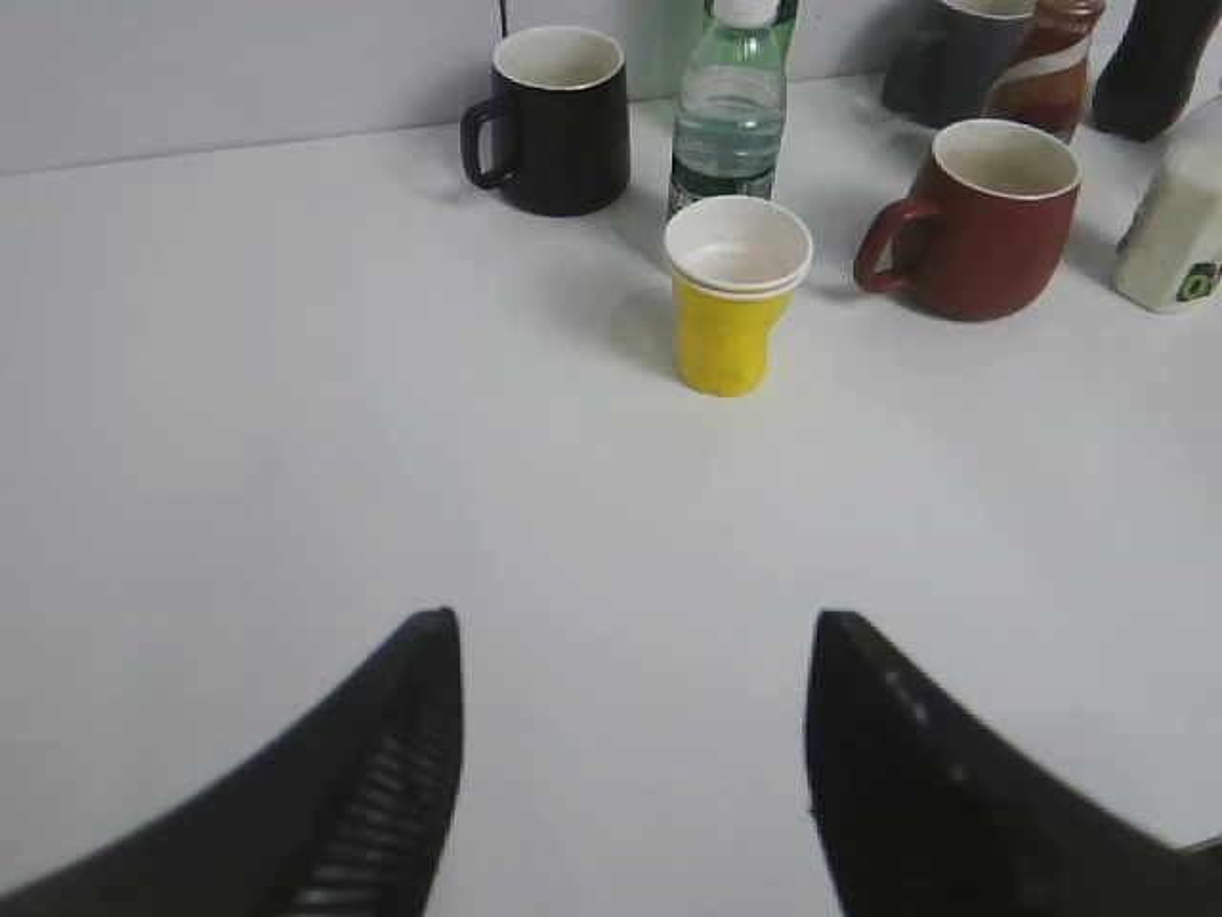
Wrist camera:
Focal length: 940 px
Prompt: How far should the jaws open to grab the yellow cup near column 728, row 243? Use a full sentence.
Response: A grasp on the yellow cup near column 728, row 243 requires a jaw opening of about 5.5 centimetres.

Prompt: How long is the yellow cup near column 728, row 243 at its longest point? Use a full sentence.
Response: The length of the yellow cup near column 728, row 243 is about 10.0 centimetres.

